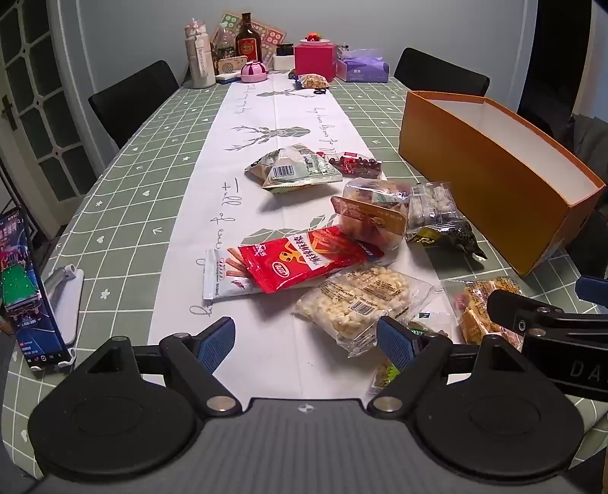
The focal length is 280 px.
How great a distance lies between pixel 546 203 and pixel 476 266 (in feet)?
0.368

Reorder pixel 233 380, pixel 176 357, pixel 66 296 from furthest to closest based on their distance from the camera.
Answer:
pixel 66 296, pixel 233 380, pixel 176 357

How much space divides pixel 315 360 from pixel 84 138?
159.8cm

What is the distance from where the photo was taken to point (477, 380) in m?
0.061

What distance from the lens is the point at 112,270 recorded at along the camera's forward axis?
0.945 ft

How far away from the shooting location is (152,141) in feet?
1.716

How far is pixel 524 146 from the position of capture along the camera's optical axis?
0.370m

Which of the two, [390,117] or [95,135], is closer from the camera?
[390,117]

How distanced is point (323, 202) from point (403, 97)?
552mm

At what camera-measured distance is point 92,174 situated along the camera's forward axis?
1288mm

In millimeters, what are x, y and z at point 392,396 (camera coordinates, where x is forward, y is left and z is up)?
(63, -22, -36)

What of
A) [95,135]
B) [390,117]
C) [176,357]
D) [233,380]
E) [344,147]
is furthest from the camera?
[95,135]

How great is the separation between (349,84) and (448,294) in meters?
0.744

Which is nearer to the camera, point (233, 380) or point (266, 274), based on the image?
point (233, 380)

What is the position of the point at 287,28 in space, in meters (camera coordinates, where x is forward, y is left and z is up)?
(0.840, 0.065, 0.868)

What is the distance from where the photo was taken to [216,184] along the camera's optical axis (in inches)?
15.50

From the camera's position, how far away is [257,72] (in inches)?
30.01

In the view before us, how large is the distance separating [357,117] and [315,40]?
402 mm

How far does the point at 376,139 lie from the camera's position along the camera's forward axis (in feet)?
1.592

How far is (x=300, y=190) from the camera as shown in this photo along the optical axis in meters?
0.375

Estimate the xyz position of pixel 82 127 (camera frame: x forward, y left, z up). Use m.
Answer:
(1.012, 1.138, 0.648)

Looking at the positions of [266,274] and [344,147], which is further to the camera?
[344,147]

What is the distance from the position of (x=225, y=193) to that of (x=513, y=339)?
0.379m
